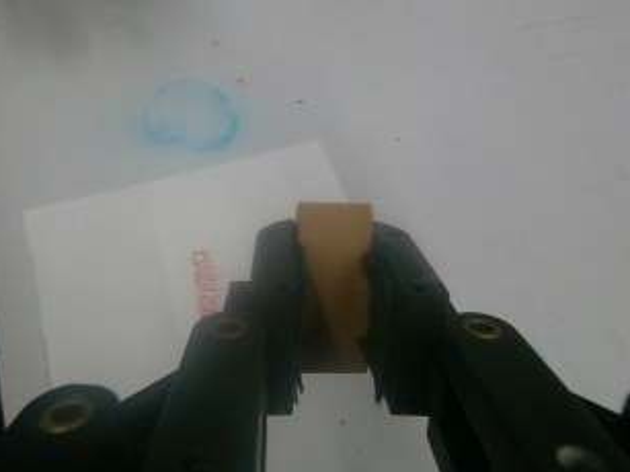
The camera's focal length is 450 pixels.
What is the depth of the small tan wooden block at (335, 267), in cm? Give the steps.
Real span ≈ 3.5 cm
Endpoints: (335, 204), (335, 370)
Apparent span = 370 - 204 = 166 px
Depth = focal length * real span / apparent span = 450 * 3.5 / 166 = 9.5 cm
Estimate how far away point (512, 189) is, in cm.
24.9
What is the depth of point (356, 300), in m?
0.09
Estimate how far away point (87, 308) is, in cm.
19.0
